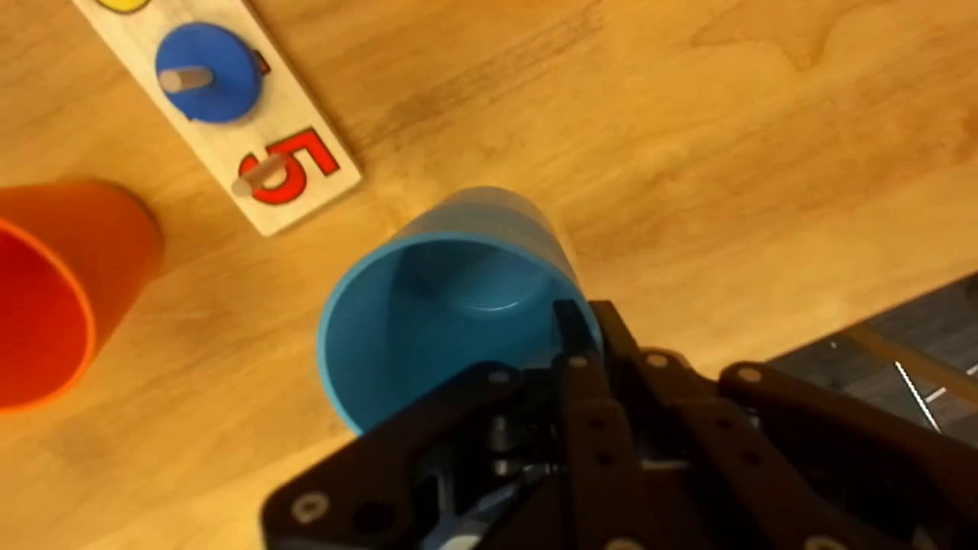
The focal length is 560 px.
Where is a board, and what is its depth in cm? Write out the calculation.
Location: (238, 137)
Edge pixels: (173, 126), (274, 44)
Apparent size = √((274 − 173)² + (126 − 44)²) = 130 px
Real size ≈ 5.5 cm
Distance = focal length × real size / apparent size = 560 × 5.5 / 130 = 23.7 cm
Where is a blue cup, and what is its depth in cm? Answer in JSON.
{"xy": [451, 305], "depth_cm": 22.3}
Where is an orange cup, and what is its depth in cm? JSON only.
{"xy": [92, 260], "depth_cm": 20.1}
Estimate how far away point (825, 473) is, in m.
0.106
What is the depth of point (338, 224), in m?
0.272
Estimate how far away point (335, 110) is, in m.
0.251
